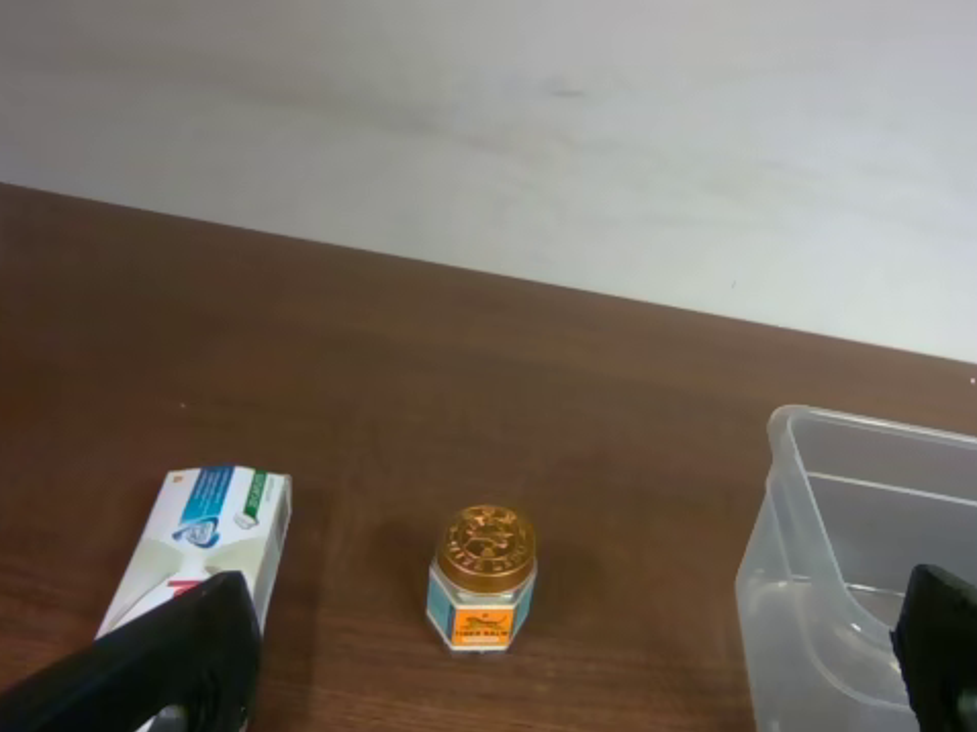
[INFO] the small gold-lidded jar horizontal side vs hand: Left
[INFO] remaining end effector advance to the small gold-lidded jar: 5 inches
